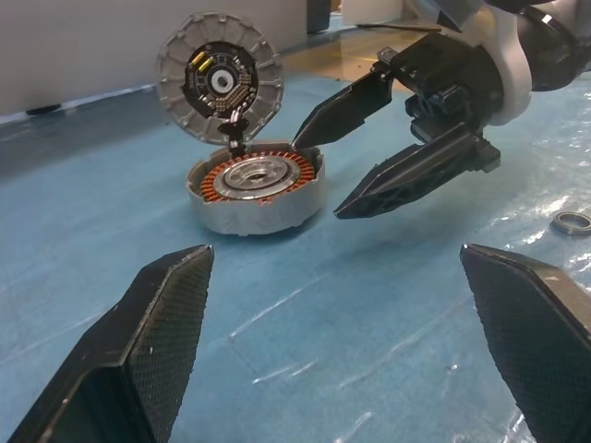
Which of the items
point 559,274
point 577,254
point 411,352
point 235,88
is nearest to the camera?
point 559,274

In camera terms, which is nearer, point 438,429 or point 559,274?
point 559,274

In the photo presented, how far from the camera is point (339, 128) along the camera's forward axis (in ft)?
0.81

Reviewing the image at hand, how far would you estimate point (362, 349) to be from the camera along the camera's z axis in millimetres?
168

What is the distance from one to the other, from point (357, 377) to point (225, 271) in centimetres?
10.2

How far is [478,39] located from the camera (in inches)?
7.13

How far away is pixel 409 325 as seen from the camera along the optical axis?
0.18 m

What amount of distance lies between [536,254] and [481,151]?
76 mm

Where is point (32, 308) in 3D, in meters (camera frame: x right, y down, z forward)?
(-0.160, 0.050, 0.212)

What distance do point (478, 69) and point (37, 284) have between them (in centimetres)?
29.0

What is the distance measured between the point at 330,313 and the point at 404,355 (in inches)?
1.64

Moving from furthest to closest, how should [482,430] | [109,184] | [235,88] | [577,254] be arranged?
[109,184] → [235,88] → [577,254] → [482,430]

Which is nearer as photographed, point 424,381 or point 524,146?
point 424,381

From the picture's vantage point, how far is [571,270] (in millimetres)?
197

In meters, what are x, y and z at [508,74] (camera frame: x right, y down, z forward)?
(0.103, -0.075, 0.178)

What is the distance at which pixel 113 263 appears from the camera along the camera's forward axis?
23.9 cm

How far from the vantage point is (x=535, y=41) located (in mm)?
193

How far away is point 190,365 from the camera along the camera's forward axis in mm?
86

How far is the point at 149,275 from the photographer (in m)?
0.08

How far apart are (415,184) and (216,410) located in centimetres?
14.0

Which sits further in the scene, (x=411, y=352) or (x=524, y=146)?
(x=524, y=146)

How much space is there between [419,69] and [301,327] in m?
0.15

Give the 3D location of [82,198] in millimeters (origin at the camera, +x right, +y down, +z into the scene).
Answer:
(-192, -23, 316)
